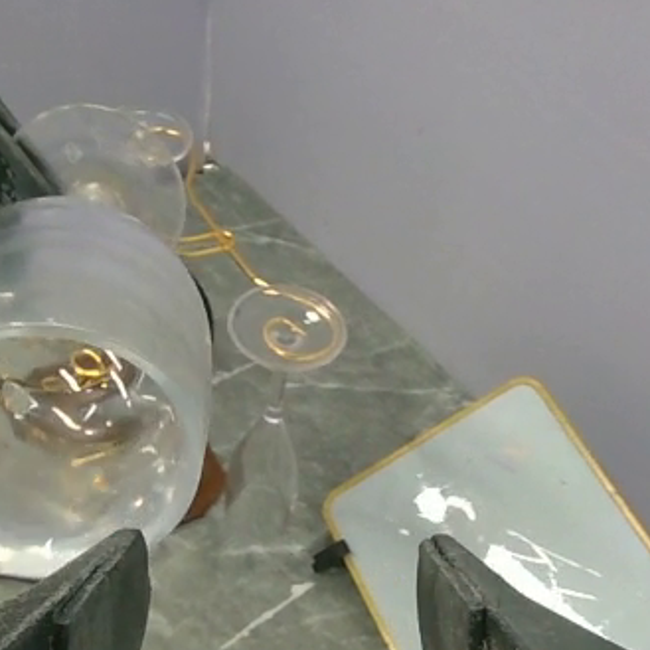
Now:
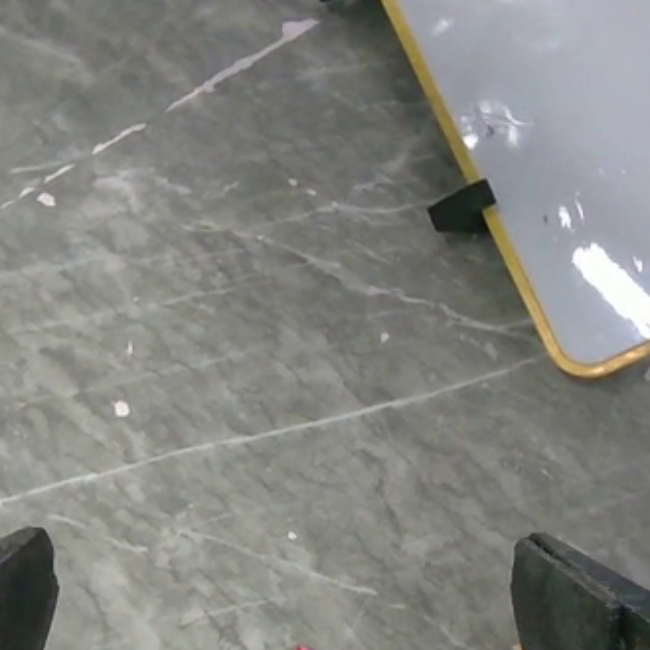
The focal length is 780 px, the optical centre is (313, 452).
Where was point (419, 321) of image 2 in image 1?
out of view
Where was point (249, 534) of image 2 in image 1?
out of view
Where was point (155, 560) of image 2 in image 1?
out of view
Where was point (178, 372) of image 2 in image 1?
out of view
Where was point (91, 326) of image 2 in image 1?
out of view
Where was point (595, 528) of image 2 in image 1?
out of view
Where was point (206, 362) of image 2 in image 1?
out of view
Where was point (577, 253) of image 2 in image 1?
out of view
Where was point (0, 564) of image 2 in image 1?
on the gripper
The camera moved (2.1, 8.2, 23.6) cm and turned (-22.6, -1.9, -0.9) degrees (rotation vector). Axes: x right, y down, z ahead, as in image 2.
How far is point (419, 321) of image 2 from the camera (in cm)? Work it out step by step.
Match in image 1: out of view, so can't triangulate
Depth by eye ≈ 38.7 cm
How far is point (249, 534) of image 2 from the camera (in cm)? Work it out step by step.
Match in image 1: out of view, so can't triangulate
Depth by eye ≈ 35.4 cm
